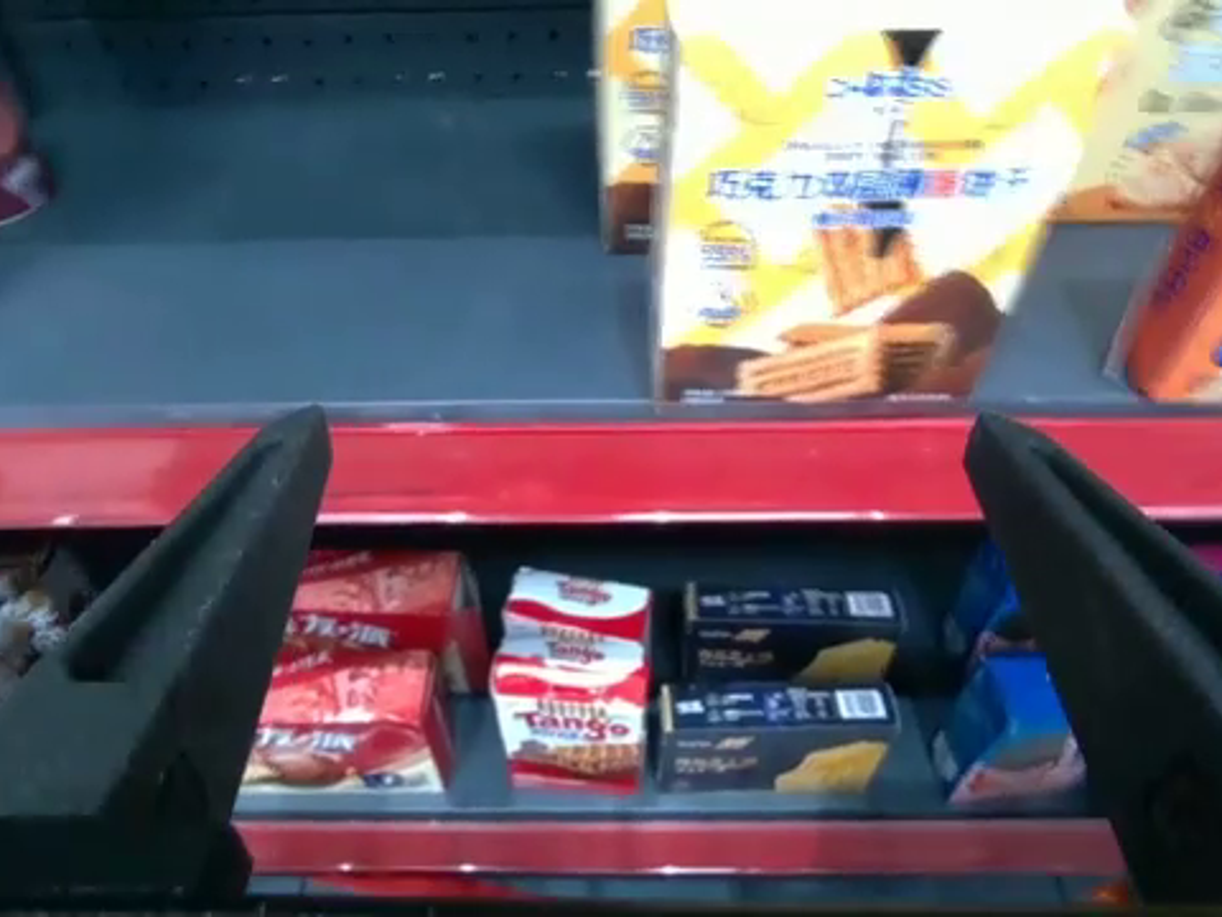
| the white-and-red box located at (568, 676) span across (inches) | 3.9 |
| d(the dark box located at (790, 699), the grey shelf) (inches) | 16.1 |
| further back: the grey shelf or the dark box located at (790, 699) | dark box |
| line length the white-and-red box located at (568, 676) to the blue box located at (1019, 717) (inches) | 11.6 |
